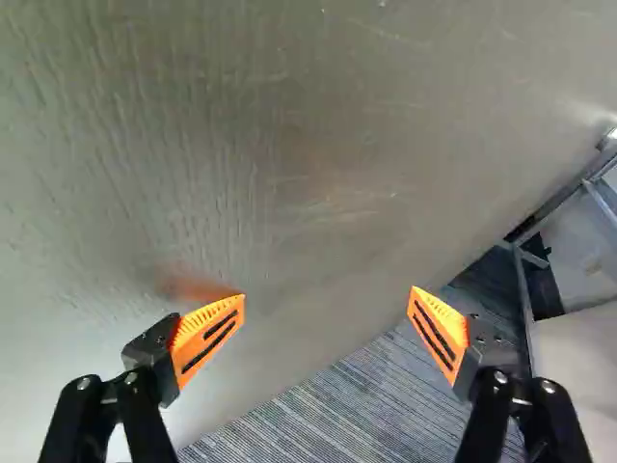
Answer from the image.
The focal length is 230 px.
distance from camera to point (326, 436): 79.9 cm
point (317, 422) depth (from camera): 81.9 cm
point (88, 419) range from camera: 8.5 cm
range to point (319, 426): 81.3 cm
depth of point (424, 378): 101.1 cm
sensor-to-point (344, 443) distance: 79.8 cm
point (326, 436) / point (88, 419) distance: 95.0 cm
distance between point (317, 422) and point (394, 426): 30.2 cm
